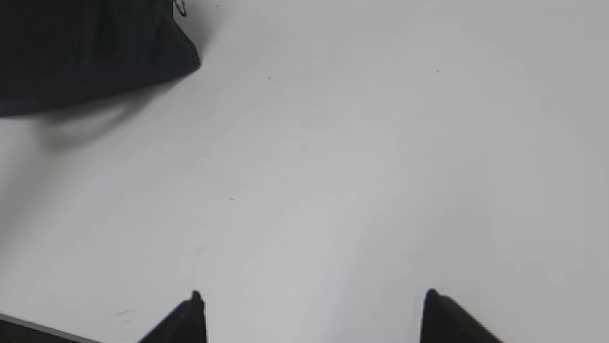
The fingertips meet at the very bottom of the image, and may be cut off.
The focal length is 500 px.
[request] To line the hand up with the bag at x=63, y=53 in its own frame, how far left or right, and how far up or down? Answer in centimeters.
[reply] 16.9 centimeters left, 3.8 centimeters up
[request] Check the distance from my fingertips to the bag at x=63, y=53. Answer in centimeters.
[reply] roughly 32.4 centimeters
